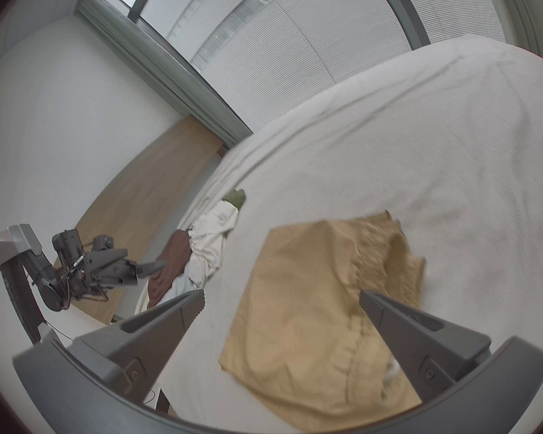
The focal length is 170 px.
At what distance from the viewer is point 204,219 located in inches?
20.68

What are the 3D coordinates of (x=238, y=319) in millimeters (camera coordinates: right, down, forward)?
(-50, 151, 225)

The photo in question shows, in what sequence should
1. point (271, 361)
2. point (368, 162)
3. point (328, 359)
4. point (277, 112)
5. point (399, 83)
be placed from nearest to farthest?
point (328, 359) → point (271, 361) → point (368, 162) → point (399, 83) → point (277, 112)

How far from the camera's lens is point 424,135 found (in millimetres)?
212

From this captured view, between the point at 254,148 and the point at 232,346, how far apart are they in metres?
0.857

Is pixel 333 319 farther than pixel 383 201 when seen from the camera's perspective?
No

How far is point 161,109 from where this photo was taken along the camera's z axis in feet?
3.485

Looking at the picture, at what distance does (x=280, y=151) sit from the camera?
0.585 m

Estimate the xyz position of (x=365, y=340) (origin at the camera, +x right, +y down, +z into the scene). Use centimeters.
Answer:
(7.7, 10.5, 11.1)

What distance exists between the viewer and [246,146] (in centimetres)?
103.4

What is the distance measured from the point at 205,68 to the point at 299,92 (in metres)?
0.749

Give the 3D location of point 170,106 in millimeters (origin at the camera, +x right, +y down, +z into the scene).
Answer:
(-861, -901, 1121)

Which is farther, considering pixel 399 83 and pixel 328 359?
pixel 399 83

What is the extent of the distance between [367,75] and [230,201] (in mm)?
833

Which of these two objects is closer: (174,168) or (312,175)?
(312,175)

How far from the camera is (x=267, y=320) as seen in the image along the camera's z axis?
0.184 meters

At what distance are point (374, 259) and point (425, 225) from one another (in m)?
0.097

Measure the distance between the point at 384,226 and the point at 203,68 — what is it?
1537 millimetres

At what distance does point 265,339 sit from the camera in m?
0.164

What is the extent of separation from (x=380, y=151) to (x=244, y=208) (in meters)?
0.387

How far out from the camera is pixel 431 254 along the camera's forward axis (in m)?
0.135

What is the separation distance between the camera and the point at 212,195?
81.8 centimetres

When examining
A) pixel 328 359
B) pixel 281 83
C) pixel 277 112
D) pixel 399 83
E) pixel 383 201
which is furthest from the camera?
pixel 277 112
